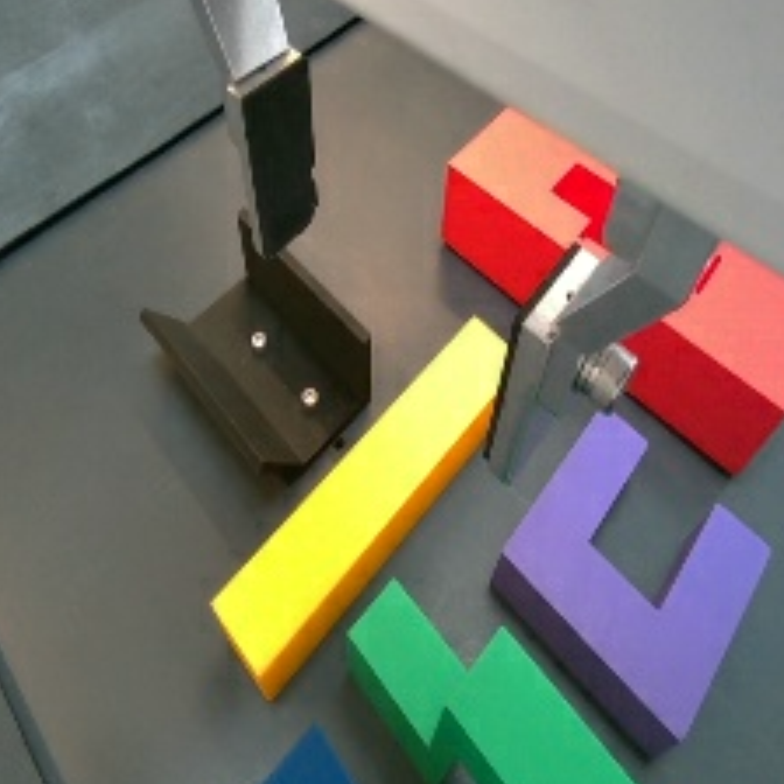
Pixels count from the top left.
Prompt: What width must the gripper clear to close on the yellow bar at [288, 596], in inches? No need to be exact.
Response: approx. 2in

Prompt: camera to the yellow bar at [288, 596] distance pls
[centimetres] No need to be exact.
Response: approx. 26cm

